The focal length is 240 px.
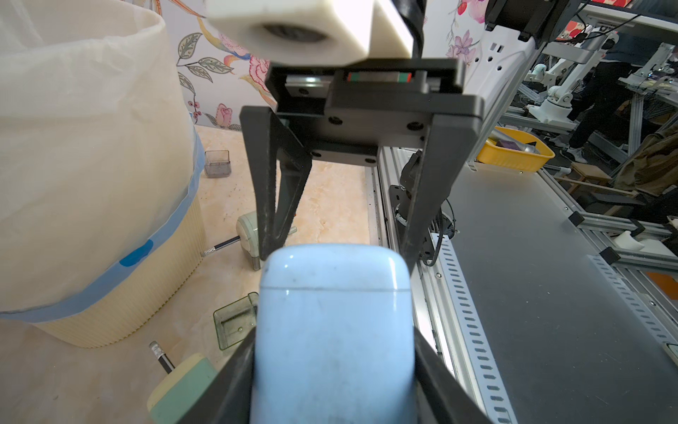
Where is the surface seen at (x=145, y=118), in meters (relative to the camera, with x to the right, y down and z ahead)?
(-0.165, -0.071, 0.206)

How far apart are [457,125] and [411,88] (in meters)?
0.025

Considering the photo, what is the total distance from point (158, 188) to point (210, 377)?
182 millimetres

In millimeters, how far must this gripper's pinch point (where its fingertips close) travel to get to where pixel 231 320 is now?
301

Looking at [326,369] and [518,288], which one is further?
[518,288]

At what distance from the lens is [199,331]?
32.2 centimetres

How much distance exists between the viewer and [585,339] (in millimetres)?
404

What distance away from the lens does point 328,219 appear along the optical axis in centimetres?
50.1

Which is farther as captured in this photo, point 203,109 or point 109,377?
point 203,109

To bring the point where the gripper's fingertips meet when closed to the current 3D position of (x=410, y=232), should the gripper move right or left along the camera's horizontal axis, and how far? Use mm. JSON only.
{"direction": "right", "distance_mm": 40}

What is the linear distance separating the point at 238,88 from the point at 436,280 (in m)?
0.686

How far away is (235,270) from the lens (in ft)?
1.278

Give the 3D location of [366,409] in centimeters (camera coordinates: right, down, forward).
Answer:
(0.8, 5.0, 6.3)

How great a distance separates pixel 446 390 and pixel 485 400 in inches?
14.37

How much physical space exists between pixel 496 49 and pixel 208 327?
1.769 ft

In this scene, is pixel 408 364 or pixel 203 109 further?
pixel 203 109

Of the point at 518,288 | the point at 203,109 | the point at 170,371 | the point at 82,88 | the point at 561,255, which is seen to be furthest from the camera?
the point at 203,109

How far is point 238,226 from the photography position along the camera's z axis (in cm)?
35.5

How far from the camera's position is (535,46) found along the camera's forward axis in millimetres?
315

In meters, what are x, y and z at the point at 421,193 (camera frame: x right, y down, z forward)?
(0.041, -0.006, 0.114)

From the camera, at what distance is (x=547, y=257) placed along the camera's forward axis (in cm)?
52.4

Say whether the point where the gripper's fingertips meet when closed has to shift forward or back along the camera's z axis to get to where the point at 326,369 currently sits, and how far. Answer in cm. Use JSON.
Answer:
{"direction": "back", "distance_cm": 3.1}

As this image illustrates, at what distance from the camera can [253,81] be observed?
0.667 metres

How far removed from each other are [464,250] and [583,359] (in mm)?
226

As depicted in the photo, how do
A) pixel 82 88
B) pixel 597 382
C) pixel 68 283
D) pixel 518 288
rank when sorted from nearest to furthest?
pixel 82 88, pixel 68 283, pixel 597 382, pixel 518 288

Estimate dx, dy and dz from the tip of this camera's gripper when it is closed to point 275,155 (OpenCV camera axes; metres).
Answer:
(-0.032, -0.075, 0.029)

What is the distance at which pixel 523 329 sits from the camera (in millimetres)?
398
